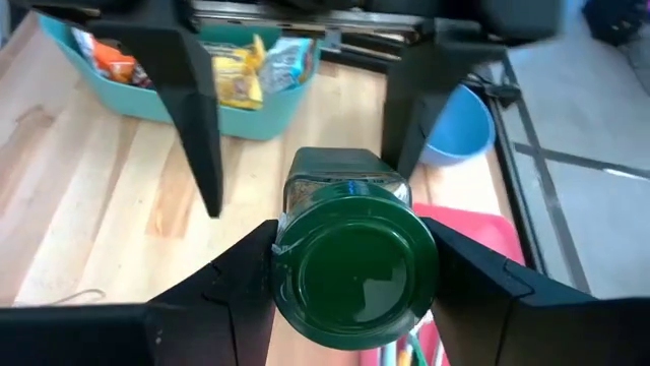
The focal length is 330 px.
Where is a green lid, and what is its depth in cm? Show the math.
Position in the image: (355, 258)
Edge pixels: (303, 333), (407, 207)
Size in pixels = √((407 − 303)² + (333 − 207)²) = 163 px
Real size ≈ 4.3 cm
Depth = focal length × real size ÷ size in pixels = 330 × 4.3 ÷ 163 = 8.7 cm
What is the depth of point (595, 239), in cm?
165.5
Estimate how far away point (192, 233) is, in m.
0.370
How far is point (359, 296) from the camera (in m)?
0.086
